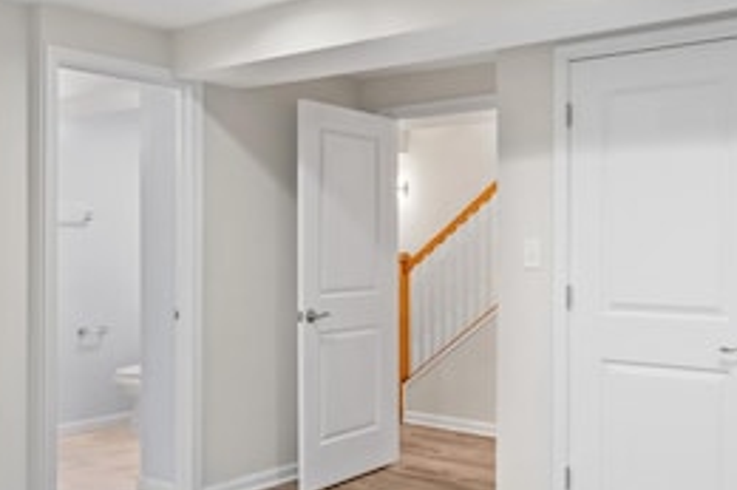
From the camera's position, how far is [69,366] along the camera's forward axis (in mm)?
6124

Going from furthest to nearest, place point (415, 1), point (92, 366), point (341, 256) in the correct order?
1. point (92, 366)
2. point (341, 256)
3. point (415, 1)

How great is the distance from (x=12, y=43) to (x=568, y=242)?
2446 mm

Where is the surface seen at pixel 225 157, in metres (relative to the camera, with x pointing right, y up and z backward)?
(-0.72, 0.45, -4.45)

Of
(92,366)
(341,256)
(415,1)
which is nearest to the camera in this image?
(415,1)

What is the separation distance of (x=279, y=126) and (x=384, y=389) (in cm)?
160

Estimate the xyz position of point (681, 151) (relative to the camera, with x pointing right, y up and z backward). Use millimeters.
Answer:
(1175, 352, -3297)

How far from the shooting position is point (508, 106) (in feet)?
12.4

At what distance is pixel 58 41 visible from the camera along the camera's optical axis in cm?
376

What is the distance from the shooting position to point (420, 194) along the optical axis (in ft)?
24.7

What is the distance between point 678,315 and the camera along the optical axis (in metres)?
3.31

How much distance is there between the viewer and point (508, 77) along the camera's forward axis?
376cm

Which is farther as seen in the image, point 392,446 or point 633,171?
point 392,446

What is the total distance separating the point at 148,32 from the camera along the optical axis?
410cm

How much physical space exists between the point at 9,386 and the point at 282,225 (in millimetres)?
1673

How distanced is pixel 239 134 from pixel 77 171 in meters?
2.27

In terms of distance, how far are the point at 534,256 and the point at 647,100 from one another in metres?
0.78

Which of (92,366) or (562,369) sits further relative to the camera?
(92,366)

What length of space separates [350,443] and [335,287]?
87 cm

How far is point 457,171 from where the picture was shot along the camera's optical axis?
24.0ft

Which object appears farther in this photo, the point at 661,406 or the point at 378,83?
the point at 378,83

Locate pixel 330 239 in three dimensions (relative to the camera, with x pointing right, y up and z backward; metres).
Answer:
(-0.20, 0.03, -4.64)

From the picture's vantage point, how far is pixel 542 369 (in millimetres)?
3675
